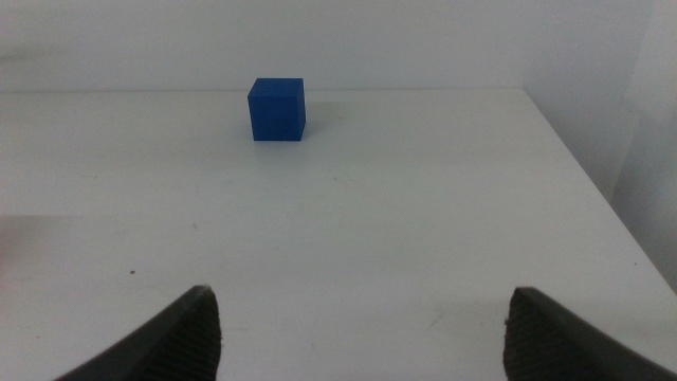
the blue cube at pixel 277,108 left-right relation to gripper:
left
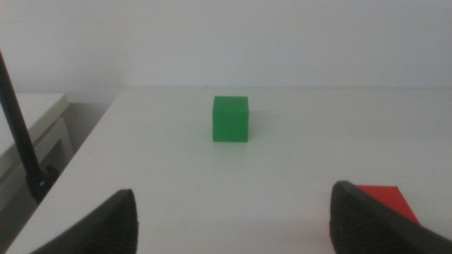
the dark rod at pixel 17,127 left-right relation to gripper:
left
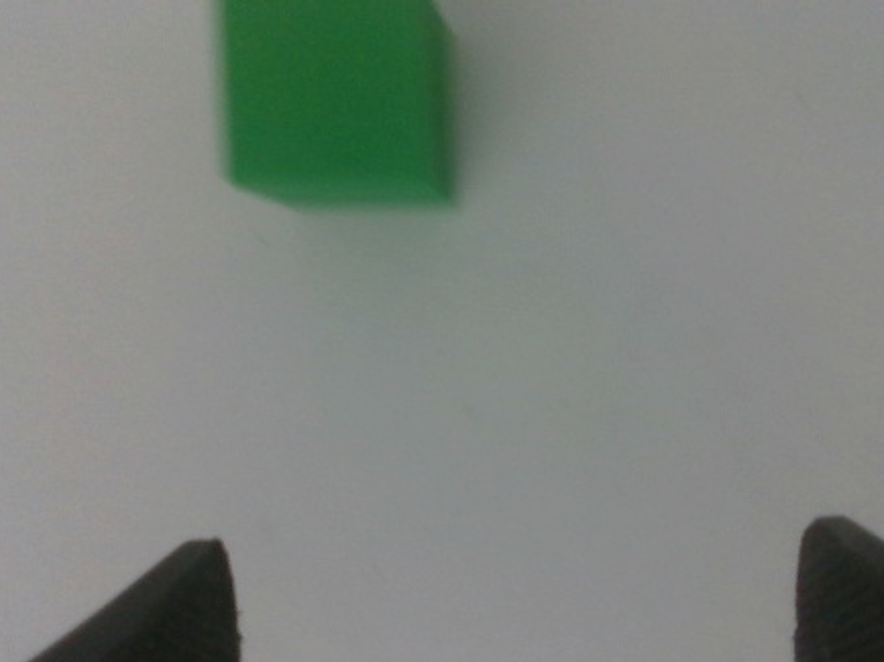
the cube at pixel 337,98 left-right relation to gripper:
left
